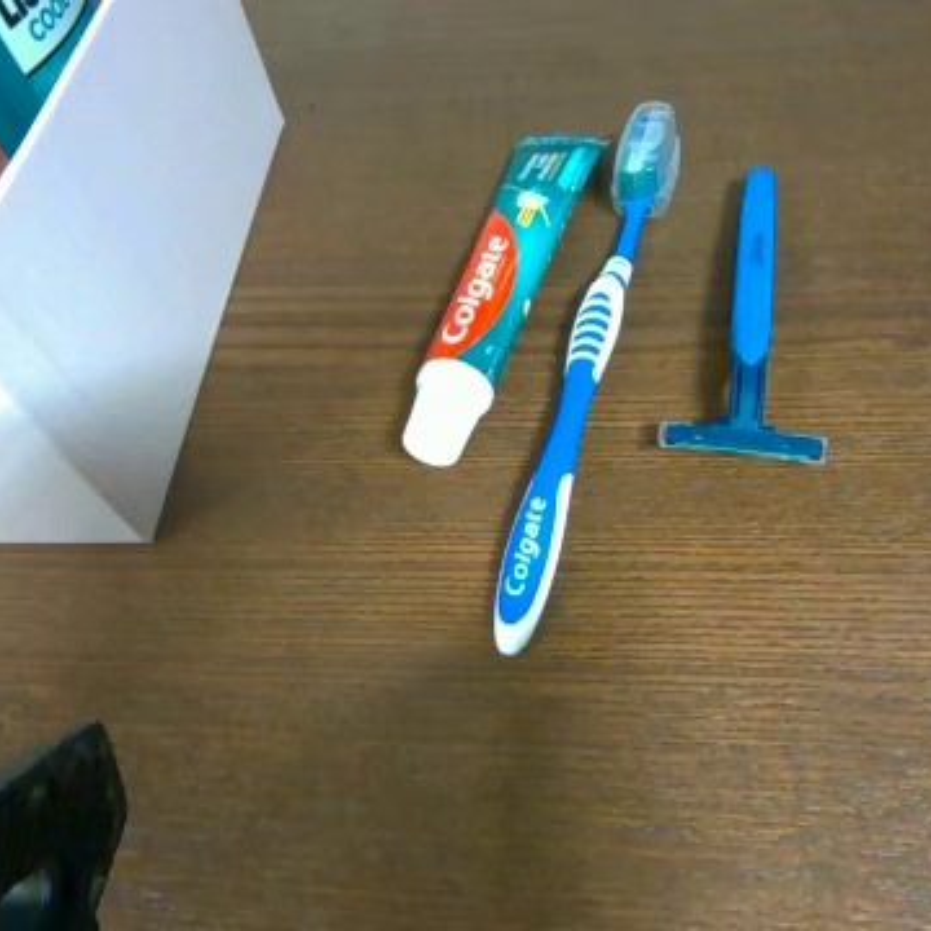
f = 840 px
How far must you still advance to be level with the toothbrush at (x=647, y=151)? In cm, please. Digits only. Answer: 21.7
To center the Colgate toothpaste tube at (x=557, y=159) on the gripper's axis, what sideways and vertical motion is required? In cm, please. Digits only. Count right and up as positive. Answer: 1.0, 4.6
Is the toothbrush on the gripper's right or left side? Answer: right
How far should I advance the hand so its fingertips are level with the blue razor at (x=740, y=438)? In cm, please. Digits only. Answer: 13.5
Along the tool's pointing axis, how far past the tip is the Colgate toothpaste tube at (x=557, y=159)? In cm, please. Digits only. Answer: 23.4
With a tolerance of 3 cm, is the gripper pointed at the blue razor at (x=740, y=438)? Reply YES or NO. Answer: NO
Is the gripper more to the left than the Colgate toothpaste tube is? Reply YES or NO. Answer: YES
